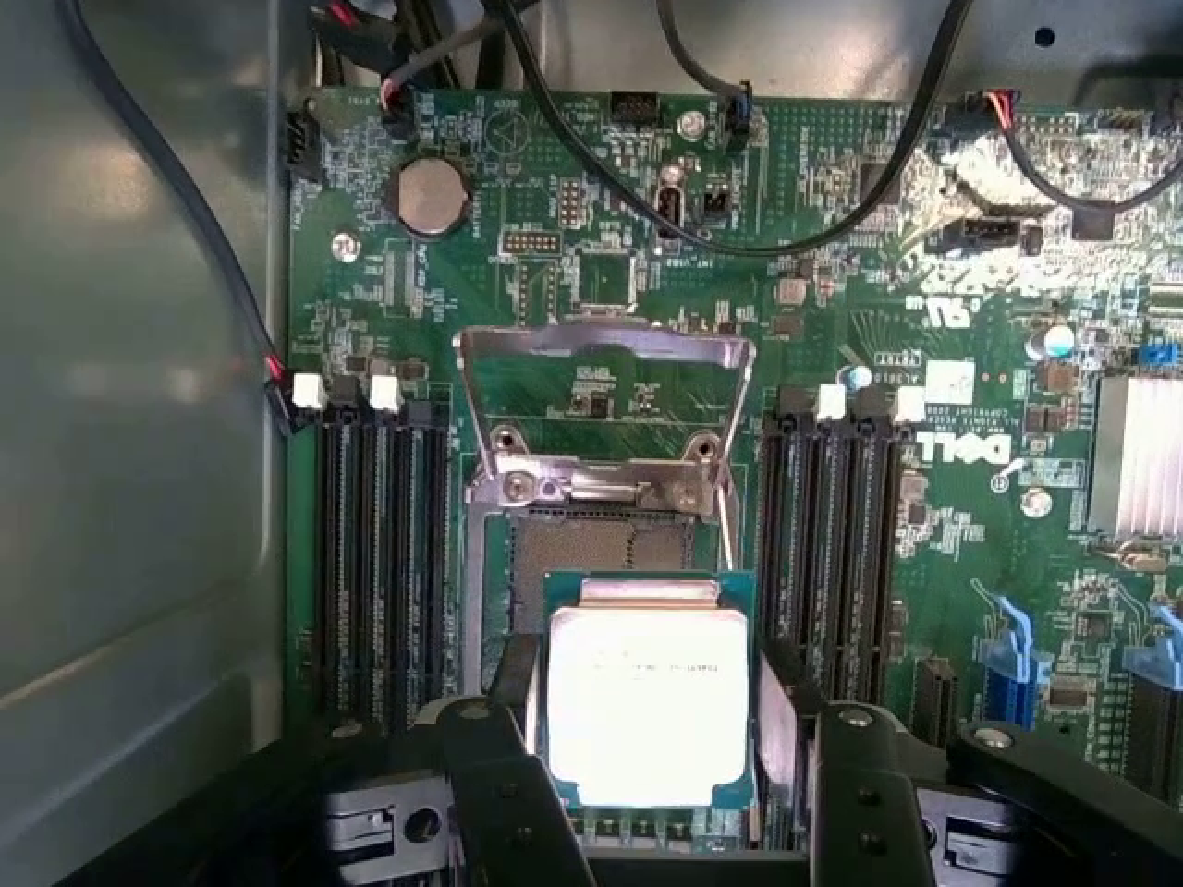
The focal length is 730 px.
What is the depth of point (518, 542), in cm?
20.3
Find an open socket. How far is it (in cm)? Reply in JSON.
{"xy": [610, 540], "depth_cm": 20.2}
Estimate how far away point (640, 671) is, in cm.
14.0
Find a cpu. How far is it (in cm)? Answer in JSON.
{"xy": [647, 699], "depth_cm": 14.0}
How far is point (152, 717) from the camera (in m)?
0.158
